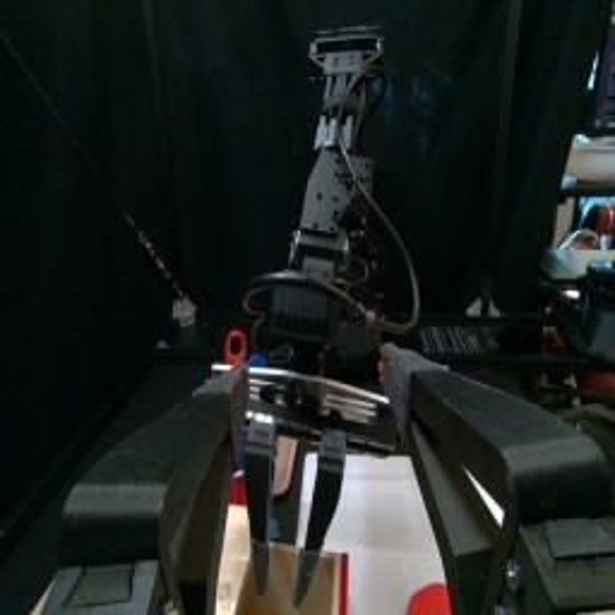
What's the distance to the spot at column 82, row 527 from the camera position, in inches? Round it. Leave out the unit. 3
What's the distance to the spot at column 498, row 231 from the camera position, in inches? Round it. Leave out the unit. 31
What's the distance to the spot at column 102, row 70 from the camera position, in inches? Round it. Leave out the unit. 26
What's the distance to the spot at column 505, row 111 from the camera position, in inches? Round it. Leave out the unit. 28
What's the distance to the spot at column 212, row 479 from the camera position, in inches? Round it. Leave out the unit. 5
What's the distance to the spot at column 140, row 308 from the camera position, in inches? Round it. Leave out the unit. 29
